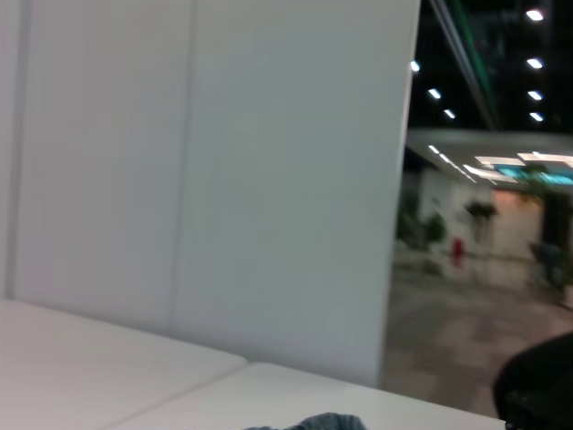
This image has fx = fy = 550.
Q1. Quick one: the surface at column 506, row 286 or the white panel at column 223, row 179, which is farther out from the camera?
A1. That would be the surface at column 506, row 286.

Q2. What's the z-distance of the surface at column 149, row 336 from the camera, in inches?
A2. I'd estimate 39.4 inches.

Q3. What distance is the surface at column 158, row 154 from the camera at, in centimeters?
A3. Roughly 104.2 centimeters from the viewpoint.

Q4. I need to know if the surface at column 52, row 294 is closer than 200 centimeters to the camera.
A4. yep

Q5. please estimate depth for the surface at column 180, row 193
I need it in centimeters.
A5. Close to 102.2 centimeters.

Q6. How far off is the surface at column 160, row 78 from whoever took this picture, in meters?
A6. About 1.035 meters from the camera.

